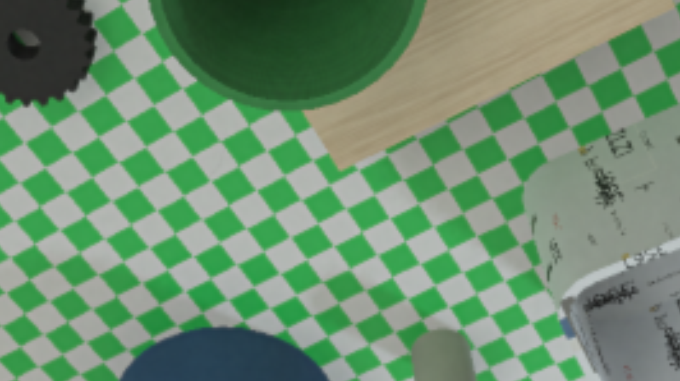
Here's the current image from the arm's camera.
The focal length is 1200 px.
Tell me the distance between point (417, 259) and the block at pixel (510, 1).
5.2 inches

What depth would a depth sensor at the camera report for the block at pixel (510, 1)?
13.8 inches

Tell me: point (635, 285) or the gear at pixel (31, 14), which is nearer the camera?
the gear at pixel (31, 14)

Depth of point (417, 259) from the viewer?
17.9 inches

